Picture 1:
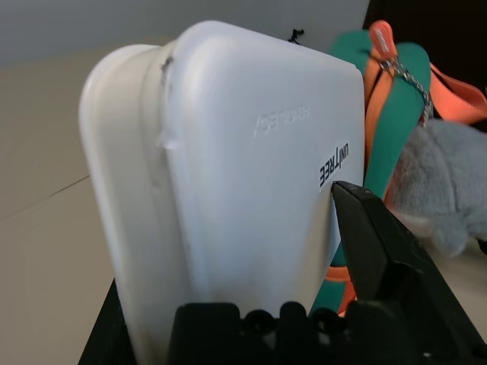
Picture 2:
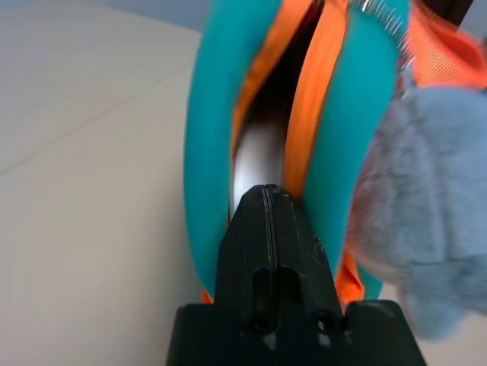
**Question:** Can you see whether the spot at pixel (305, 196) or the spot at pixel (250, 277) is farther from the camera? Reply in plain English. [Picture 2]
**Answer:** Comparing the spot at pixel (250, 277) and the spot at pixel (305, 196), the more distant object is the spot at pixel (305, 196).

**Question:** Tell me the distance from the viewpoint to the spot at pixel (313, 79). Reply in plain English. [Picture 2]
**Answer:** Looking through the camera, the spot at pixel (313, 79) is about 10.1 cm away.

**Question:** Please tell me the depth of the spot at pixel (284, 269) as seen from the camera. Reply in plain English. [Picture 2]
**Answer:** The spot at pixel (284, 269) is at a depth of 7.6 cm.

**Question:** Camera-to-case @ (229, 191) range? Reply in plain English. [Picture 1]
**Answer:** The case @ (229, 191) lies at roughly 6.5 cm from the camera.

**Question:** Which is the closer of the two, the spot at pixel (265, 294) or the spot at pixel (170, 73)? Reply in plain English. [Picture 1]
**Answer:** For the spot at pixel (265, 294) versus the spot at pixel (170, 73), closer to the camera is the spot at pixel (170, 73).

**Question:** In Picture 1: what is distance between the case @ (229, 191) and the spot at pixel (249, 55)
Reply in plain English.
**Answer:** Measured in 3D, the distance from the case @ (229, 191) to the spot at pixel (249, 55) is 3.2 cm.

